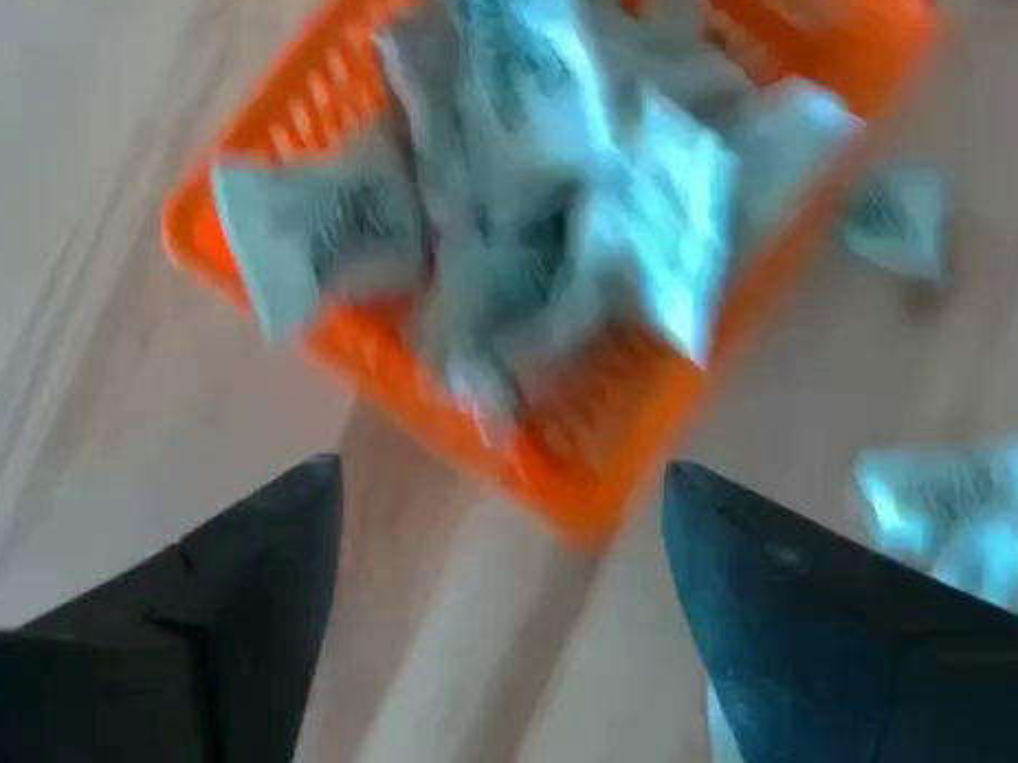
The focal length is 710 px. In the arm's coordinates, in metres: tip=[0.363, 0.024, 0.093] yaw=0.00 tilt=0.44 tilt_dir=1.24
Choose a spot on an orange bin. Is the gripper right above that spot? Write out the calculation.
Orange bin: pixel (836, 27)
Where the gripper would land: (437, 463)
Gap right in the image: about 0.097 m
Gap up in the image: about 0.111 m
Image right, in the arm's axes = (cos(yaw), sin(yaw)) = (cos(0.00), sin(0.00)) = (1.000, 0.000)
Image up, in the arm's axes = (-sin(yaw), cos(yaw)) = (0.000, 1.000)
Move = gap right * image right + gap up * image up = 0.097 * (1.000, 0.000) + 0.111 * (0.000, 1.000) = (0.097, 0.111) m
New position = tip + move = (0.363, 0.024) + (0.097, 0.111) = (0.460, 0.135) m
Distance to move = sqrt(0.097^2 + 0.111^2) = 0.147 m
Lined up (within 0.02 m)? 0.147 >= 0.02, so no
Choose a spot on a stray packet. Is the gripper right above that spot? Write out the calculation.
Stray packet: pixel (324, 223)
Where the gripper would land: (437, 463)
Gap right in the image: about -0.030 m
Gap up in the image: about 0.052 m
Image right, in the arm's axes = (cos(yaw), sin(yaw)) = (cos(0.00), sin(0.00)) = (1.000, 0.000)
Image up, in the arm's axes = (-sin(yaw), cos(yaw)) = (0.000, 1.000)
Move = gap right * image right + gap up * image up = -0.030 * (1.000, 0.000) + 0.052 * (0.000, 1.000) = (-0.030, 0.052) m
New position = tip + move = (0.363, 0.024) + (-0.030, 0.052) = (0.333, 0.076) m
Distance to move = sqrt((-0.030)^2 + 0.052^2) = 0.060 m
Lined up (within 0.02 m)? 0.060 >= 0.02, so no
